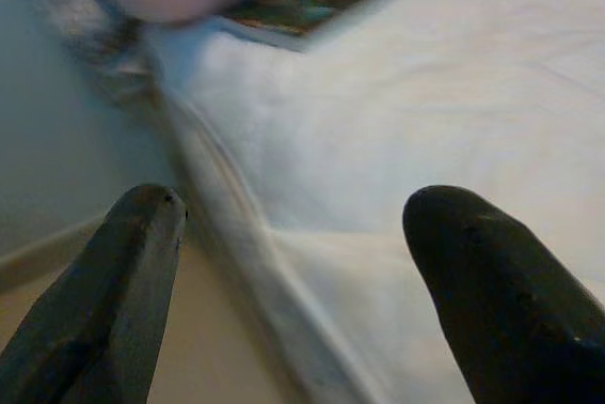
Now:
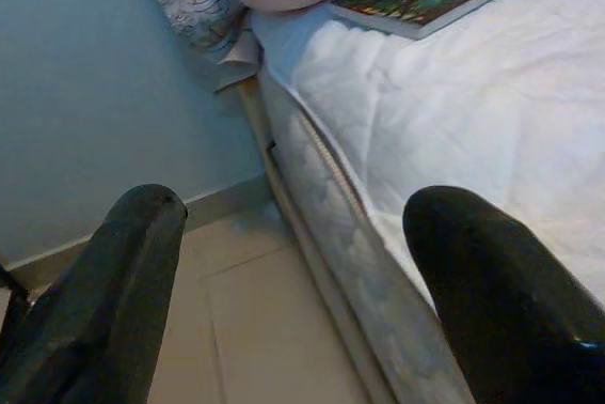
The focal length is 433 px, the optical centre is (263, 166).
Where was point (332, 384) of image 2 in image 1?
[255, 387]
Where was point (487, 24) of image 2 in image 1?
[364, 36]
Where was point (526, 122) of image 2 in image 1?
[397, 133]
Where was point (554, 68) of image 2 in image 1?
[420, 80]
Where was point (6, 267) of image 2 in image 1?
out of view
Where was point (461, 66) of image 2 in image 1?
[341, 79]
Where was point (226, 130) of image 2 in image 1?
[131, 141]
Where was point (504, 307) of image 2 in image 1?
on the gripper
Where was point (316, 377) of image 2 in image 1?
[239, 383]
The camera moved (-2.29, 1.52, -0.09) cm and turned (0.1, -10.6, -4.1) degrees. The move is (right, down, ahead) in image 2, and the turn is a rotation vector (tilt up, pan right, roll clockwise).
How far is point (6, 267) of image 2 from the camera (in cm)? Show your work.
Match in image 1: out of view, so can't triangulate
Depth ≈ 108.9 cm
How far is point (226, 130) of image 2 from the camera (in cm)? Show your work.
Match in image 1: (131, 141)
Lens distortion: small
Without the rotation = (131, 141) rotated by (-0.1, 10.6, 4.1) degrees = (217, 136)
Parallax in x = 217 - 226 = -9 px, too small to triangulate
Depth ≈ 100.9 cm
